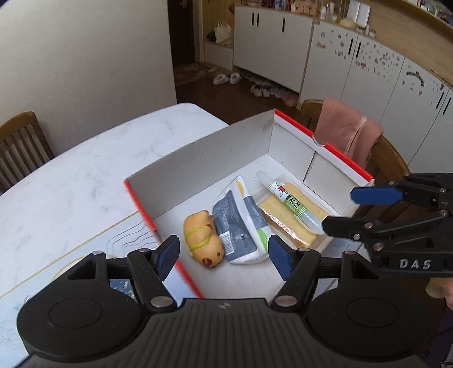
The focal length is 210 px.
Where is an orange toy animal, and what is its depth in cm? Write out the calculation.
Position in the image: (203, 243)
Endpoints: (193, 214), (212, 267)
Apparent size = √((212 − 193)² + (267 − 214)²) = 56 px
True size ≈ 7.7 cm
Depth = focal length × true size / apparent size = 210 × 7.7 / 56 = 28.9 cm
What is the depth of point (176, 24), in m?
2.18
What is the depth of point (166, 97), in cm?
128.4
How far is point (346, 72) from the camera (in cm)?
134.4
